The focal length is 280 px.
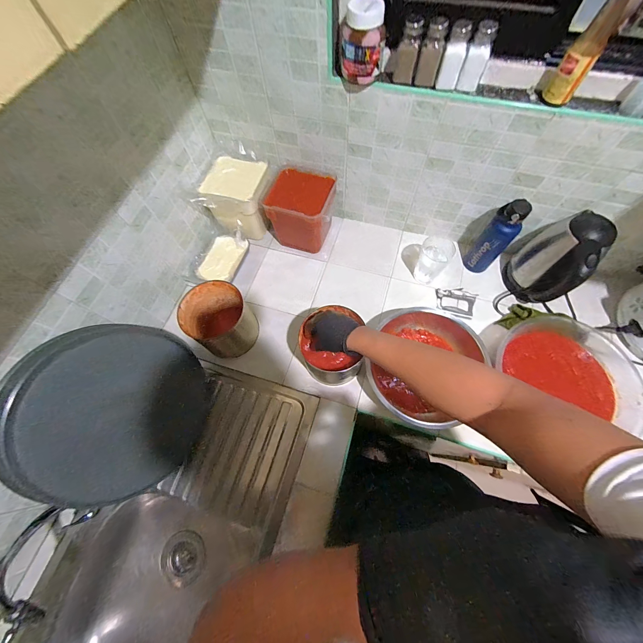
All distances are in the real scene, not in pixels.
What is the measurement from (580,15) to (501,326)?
615mm

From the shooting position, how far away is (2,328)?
436 mm

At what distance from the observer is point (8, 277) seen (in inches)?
16.69

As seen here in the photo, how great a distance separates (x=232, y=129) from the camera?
76.2cm

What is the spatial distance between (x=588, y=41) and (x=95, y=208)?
2.970 feet

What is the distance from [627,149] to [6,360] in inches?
46.33

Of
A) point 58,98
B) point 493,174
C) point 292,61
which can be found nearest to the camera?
point 58,98

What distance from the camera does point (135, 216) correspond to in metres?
0.630

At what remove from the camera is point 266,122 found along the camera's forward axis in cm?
71.6

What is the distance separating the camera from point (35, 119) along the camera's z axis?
1.416 feet

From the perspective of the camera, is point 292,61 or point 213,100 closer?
point 292,61

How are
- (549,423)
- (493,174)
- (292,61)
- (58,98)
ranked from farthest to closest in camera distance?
(493,174) > (292,61) > (58,98) > (549,423)

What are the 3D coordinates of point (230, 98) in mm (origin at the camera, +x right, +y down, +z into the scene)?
(-227, -556, 690)

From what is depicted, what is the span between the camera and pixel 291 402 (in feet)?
2.318

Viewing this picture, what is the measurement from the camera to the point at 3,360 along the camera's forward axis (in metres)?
0.452

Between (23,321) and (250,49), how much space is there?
685mm

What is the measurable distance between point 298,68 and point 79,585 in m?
1.230

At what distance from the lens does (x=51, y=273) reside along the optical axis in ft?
1.611

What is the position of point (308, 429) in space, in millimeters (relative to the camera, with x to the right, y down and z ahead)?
(-33, 265, 683)

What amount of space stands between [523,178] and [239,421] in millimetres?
895

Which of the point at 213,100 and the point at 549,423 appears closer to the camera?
the point at 549,423

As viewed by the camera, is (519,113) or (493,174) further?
(493,174)

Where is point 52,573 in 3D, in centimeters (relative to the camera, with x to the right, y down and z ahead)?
(-56.8, 53.2, 58.5)
